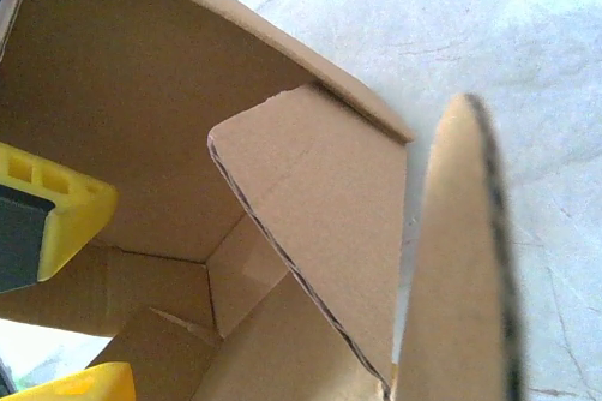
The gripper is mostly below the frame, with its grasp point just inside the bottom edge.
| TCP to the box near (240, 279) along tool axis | 5.9 in |
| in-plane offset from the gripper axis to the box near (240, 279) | right 0.1 in, down 3.0 in |
